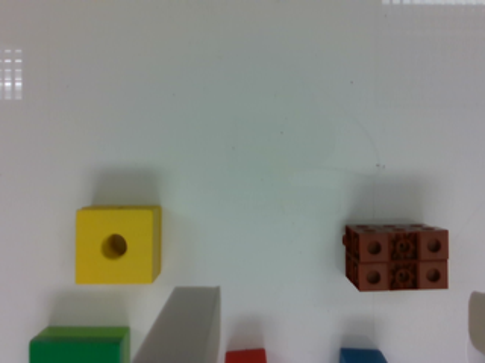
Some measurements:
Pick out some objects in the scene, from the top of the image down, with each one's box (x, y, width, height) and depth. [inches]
yellow block with hole: [76, 206, 86, 78], 12.6 in
red block: [343, 224, 106, 66], 11.6 in
brown plastic block: [347, 225, 43, 37], 11.7 in
brown plastic block: [418, 227, 31, 33], 11.8 in
brown plastic block: [418, 260, 31, 29], 11.8 in
brown plastic block: [390, 262, 28, 28], 11.8 in
brown plastic block: [355, 263, 33, 27], 11.8 in
green block: [30, 327, 100, 36], 12.0 in

